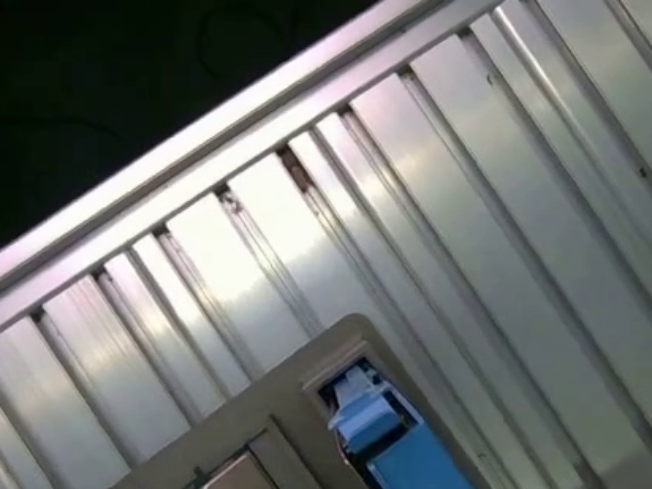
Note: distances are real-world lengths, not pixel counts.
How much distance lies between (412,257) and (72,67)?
104.3 cm

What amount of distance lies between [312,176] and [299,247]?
0.130ft

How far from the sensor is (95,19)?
1.20 meters

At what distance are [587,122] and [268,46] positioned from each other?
3.061 ft

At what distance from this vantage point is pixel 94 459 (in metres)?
0.33

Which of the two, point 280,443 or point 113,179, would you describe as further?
point 113,179

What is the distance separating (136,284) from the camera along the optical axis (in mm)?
339

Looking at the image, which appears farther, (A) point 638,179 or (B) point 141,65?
(B) point 141,65

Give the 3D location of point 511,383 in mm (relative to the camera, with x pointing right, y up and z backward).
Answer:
(101, -76, -337)

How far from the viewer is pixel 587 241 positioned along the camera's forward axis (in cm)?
34.7

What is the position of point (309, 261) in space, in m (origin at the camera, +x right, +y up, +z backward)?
(-0.009, -0.010, -0.342)

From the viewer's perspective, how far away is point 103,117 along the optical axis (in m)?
1.18

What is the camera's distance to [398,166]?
350mm

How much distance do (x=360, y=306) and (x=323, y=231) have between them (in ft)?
0.15

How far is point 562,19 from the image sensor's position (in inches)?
14.21

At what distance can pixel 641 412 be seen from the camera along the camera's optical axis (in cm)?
33.8

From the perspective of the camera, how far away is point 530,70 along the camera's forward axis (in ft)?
1.18

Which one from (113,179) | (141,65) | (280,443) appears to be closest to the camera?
(280,443)

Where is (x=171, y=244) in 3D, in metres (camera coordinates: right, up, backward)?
(-0.085, 0.000, -0.347)

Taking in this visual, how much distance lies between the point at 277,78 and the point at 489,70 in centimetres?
11.8

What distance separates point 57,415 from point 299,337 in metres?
0.14

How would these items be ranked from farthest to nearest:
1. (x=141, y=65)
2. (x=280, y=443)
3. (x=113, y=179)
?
(x=141, y=65)
(x=113, y=179)
(x=280, y=443)

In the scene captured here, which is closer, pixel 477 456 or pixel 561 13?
pixel 477 456
